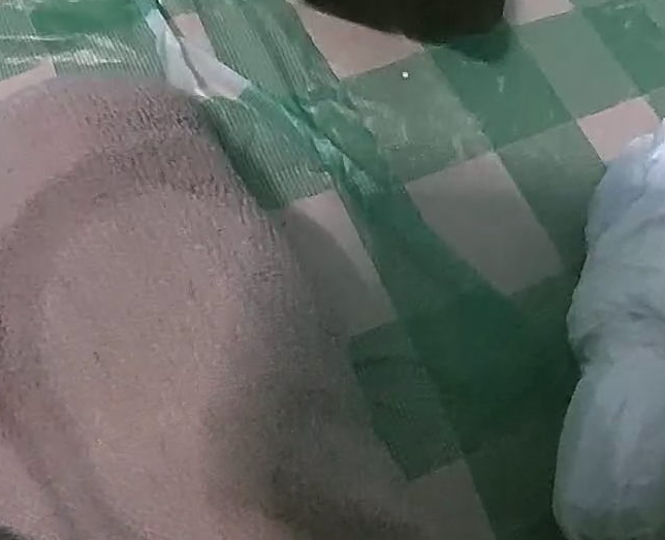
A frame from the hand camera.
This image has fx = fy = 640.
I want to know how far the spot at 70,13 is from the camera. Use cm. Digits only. 16.1
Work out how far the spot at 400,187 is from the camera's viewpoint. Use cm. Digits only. 15.5
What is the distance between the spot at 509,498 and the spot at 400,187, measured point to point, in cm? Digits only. 7.7
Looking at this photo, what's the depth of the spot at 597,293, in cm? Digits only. 12.0
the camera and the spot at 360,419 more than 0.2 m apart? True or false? False.
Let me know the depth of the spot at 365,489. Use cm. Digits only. 9.9
